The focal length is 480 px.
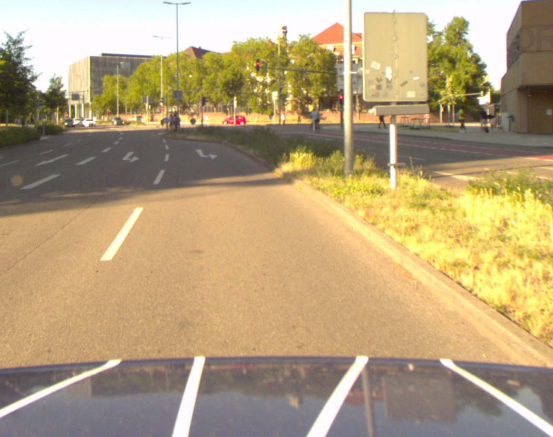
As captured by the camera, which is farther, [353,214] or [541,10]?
[541,10]

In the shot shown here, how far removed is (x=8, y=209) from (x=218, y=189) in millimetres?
4413

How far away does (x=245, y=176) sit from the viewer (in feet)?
42.5

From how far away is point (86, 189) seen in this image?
436 inches

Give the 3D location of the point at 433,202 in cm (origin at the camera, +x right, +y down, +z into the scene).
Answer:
(252, -35, 869)

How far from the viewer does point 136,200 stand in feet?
31.2

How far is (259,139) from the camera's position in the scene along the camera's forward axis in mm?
20006

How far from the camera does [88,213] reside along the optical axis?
27.3 ft

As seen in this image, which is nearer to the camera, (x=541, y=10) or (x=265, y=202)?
(x=265, y=202)

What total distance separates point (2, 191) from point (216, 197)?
5581 mm

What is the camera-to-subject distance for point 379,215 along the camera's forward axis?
746cm

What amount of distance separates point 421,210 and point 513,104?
3125cm

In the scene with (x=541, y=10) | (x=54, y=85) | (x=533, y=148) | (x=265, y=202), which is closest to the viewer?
(x=265, y=202)

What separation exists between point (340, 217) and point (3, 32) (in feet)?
92.6

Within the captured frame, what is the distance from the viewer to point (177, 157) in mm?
18510

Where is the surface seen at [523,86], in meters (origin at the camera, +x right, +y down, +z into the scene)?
(13.33, -7.49, 28.10)

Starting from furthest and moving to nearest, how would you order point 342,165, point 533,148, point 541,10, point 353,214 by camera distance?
point 541,10
point 533,148
point 342,165
point 353,214

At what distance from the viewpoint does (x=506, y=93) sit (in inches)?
1652

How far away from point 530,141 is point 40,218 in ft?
85.2

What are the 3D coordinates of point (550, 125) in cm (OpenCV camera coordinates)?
(1612, -591, 3150)

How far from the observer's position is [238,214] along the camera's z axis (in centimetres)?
815

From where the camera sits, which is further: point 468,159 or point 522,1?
point 522,1

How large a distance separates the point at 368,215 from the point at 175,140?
23904 millimetres
